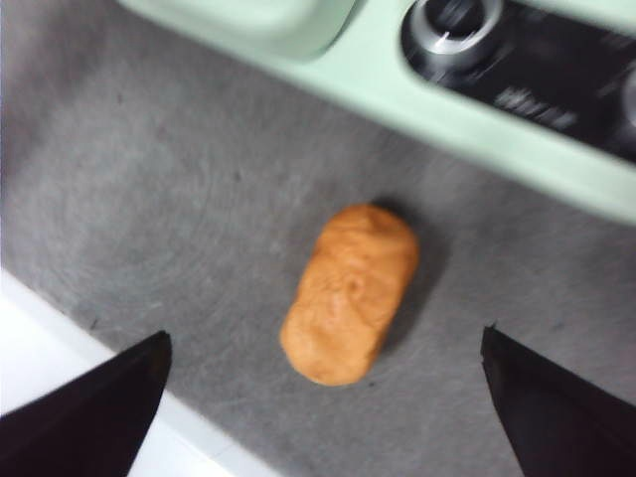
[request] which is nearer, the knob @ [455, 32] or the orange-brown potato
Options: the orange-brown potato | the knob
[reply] the knob
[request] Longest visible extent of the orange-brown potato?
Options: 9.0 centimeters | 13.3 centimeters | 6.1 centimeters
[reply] 9.0 centimeters
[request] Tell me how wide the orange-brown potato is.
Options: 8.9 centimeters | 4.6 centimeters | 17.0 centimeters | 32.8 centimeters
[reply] 4.6 centimeters
